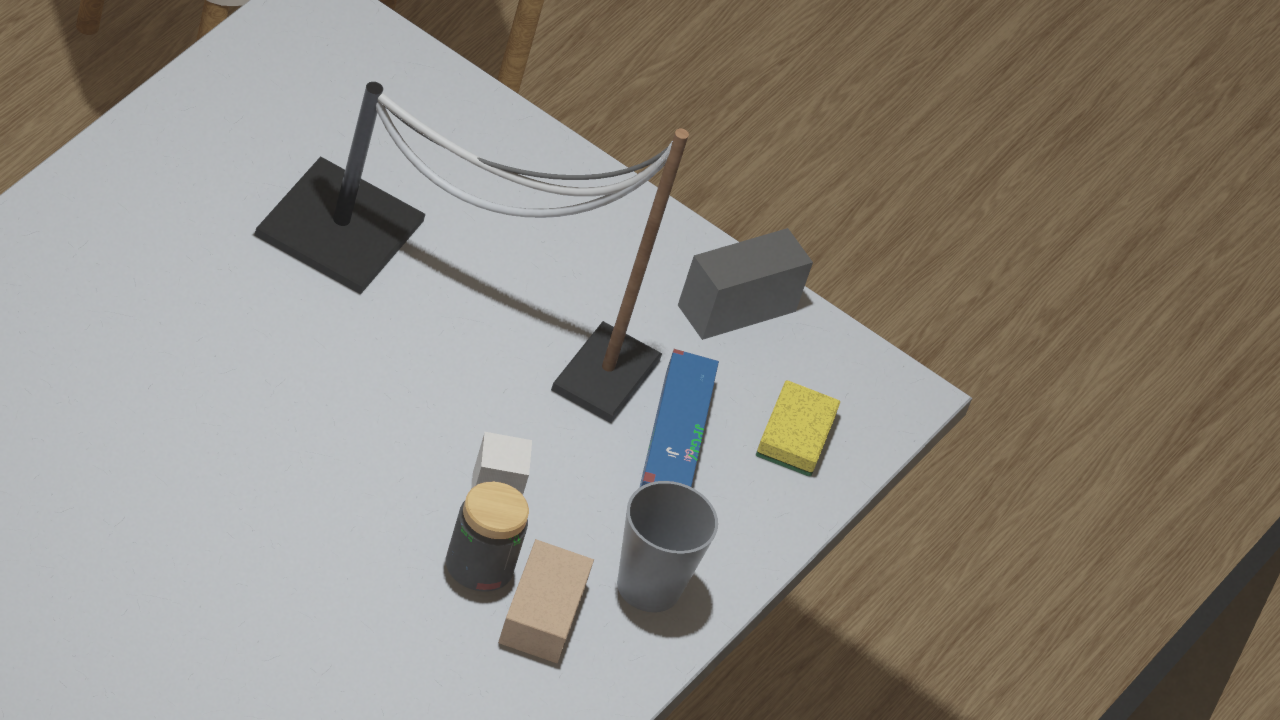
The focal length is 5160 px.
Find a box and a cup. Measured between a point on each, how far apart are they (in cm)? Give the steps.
Box: at (680, 419), depth: about 508.0 cm
Cup: at (663, 543), depth: about 497.5 cm
Difference in the image plane: about 12.0 cm
Depth difference = 508.0 - 497.5 = 10.5 cm
Total distance = sqrt(difference in the image plane^2 + depth difference^2) = sqrt(12.0^2 + 10.5^2) = 15.9 cm
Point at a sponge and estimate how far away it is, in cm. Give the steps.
Pixel: (798, 428)
Edge pixels: (770, 417), (825, 439)
Size in the image = sqrt((825 - 770)^2 + (439 - 417)^2) = 59 px
Physical size: about 5.9 cm
Distance = focal length * physical size / size in the image = 5160 * 5.9 / 59 = 516.0 cm
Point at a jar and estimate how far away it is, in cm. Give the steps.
Pixel: (488, 536)
Edge pixels: (472, 588), (504, 484)
Size in the image = sqrt((504 - 472)^2 + (588 - 484)^2) = 109 px
Physical size: about 10.6 cm
Distance = focal length * physical size / size in the image = 5160 * 10.6 / 109 = 501.8 cm
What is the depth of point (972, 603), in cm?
597.4
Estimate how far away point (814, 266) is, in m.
6.283
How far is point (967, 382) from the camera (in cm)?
620.8
